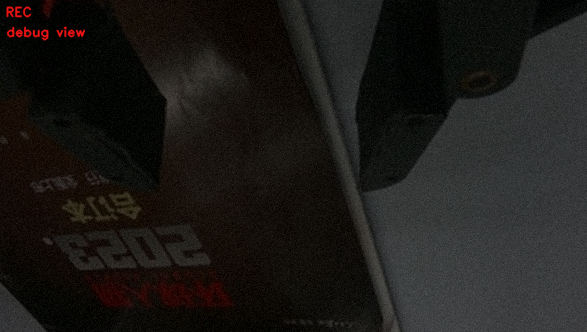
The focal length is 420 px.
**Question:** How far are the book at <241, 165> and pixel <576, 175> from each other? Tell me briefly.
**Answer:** roughly 10 centimetres

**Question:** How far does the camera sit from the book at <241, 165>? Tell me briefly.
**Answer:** About 14 centimetres from the camera.

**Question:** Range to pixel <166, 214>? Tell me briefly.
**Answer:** About 17 centimetres.

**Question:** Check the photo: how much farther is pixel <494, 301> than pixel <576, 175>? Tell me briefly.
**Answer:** Roughly 3 centimetres.

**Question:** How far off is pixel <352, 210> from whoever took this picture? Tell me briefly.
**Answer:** Approximately 14 centimetres.

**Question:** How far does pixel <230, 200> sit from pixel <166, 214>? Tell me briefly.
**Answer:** ~3 centimetres

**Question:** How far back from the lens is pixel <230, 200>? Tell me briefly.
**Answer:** About 15 centimetres.

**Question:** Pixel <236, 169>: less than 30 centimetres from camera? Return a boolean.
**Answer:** true

